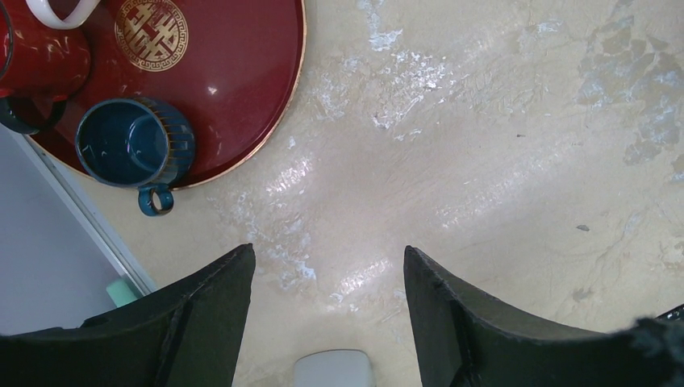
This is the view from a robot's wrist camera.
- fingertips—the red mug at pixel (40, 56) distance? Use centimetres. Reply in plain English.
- Straight-line range from the fingertips to the red mug at pixel (40, 56): 30.4 cm.
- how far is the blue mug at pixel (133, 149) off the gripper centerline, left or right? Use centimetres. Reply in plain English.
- The sideways correction needed to align the end effector with the blue mug at pixel (133, 149) is 20.2 cm to the left.
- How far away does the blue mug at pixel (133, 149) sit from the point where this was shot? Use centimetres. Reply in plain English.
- The estimated depth of the blue mug at pixel (133, 149) from the camera is 33.9 cm.
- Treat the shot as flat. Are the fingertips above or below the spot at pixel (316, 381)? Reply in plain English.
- In the shot, the fingertips are above the spot at pixel (316, 381).
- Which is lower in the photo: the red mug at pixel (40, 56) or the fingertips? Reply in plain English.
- The fingertips are lower in the photo.
